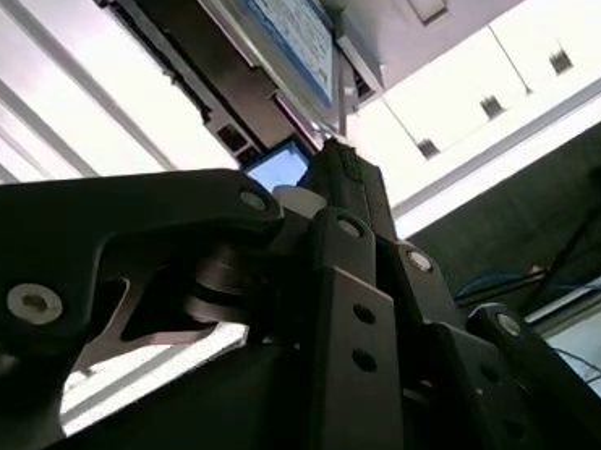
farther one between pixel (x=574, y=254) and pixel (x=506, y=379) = pixel (x=574, y=254)
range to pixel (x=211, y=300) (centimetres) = 11
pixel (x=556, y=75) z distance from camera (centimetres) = 33
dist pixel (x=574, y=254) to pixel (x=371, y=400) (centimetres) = 142
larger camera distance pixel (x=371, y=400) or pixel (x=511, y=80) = pixel (x=511, y=80)
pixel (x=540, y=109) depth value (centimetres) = 34
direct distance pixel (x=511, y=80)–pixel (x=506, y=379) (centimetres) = 27
